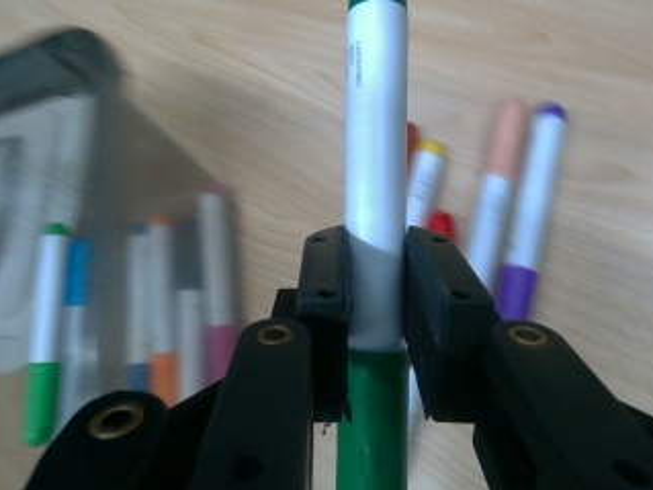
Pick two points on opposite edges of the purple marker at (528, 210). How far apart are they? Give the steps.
True size: about 1.5 cm
Edges: (514, 208), (546, 214)
Apparent size = sqrt((546 - 514)^2 + (214 - 208)^2) = 33 px
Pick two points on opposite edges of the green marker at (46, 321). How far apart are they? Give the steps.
True size: about 13.5 cm
Edges: (38, 446), (53, 225)
Apparent size = sqrt((53 - 38)^2 + (446 - 225)^2) = 222 px
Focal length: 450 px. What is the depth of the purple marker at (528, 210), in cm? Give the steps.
Distance from the camera = focal length * true size / apparent size = 450 * 1.5 / 33 = 20.5 cm
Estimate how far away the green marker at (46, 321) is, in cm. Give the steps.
Distance from the camera = focal length * true size / apparent size = 450 * 13.5 / 222 = 27.4 cm
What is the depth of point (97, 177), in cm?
33.1
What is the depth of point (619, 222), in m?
0.216
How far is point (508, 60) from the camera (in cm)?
25.4
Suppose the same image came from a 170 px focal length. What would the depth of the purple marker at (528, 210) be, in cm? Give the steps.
Distance from the camera = focal length * true size / apparent size = 170 * 1.5 / 33 = 7.7 cm
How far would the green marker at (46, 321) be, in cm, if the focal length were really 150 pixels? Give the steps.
Distance from the camera = focal length * true size / apparent size = 150 * 13.5 / 222 = 9.1 cm
